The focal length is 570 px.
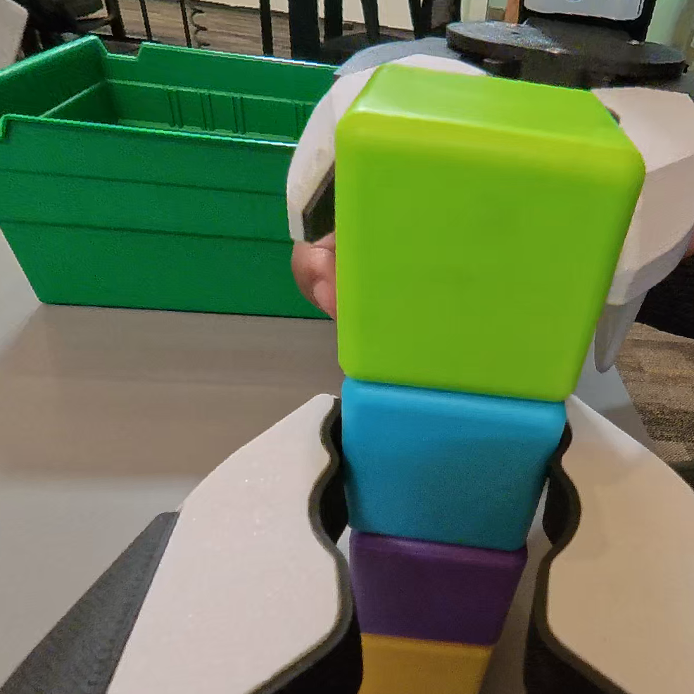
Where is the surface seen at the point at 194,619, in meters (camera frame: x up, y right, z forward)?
(-0.036, -0.020, 0.075)

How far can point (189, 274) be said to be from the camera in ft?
1.173

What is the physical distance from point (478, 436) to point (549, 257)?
0.114 ft

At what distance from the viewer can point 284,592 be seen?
7.7 cm

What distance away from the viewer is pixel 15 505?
24.3cm

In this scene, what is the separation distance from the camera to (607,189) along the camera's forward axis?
79 millimetres

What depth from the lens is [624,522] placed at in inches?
3.18

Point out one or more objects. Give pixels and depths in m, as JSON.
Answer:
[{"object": "green bin", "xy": [139, 186], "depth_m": 0.326}]

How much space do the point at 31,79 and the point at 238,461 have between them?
1.232 ft

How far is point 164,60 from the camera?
1.609ft

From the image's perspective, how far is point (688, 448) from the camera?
1.284 metres

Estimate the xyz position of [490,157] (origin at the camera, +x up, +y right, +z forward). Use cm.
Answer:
(2.5, 2.0, 8.1)

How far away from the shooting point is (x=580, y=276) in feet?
0.279
